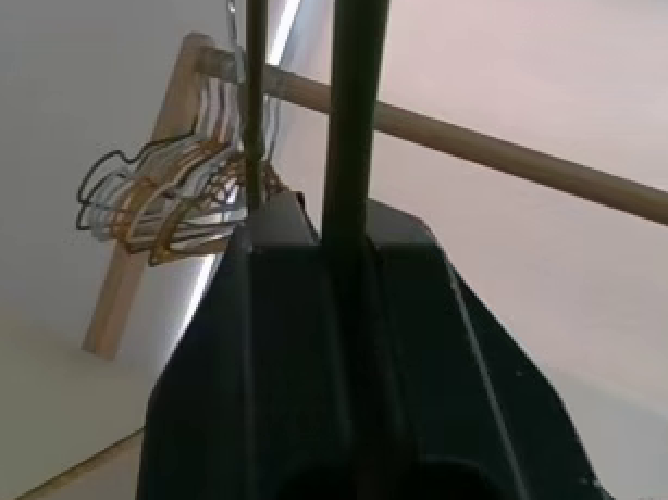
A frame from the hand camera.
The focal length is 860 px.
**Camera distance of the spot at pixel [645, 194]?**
76.2 cm

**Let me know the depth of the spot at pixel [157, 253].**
73.2 cm

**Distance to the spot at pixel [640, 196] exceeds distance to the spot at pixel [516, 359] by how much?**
69.1 cm

